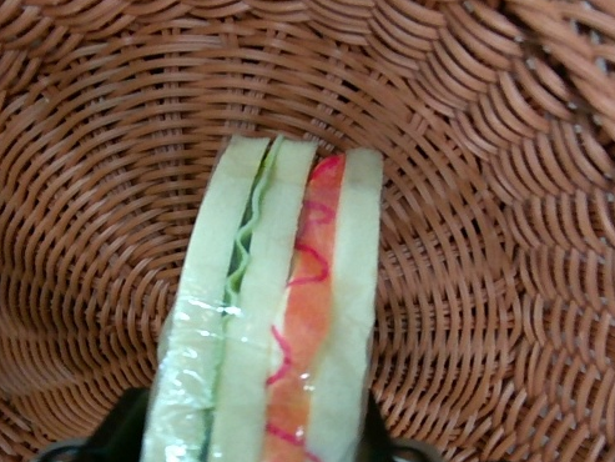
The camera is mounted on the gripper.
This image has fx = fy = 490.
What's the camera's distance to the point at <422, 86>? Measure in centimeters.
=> 15.0 centimeters
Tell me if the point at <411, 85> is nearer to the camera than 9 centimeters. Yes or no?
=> no
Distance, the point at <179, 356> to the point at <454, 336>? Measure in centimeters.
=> 11.0 centimeters
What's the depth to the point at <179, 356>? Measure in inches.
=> 4.6 inches
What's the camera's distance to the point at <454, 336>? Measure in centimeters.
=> 18.3 centimeters
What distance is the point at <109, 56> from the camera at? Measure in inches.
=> 6.3 inches
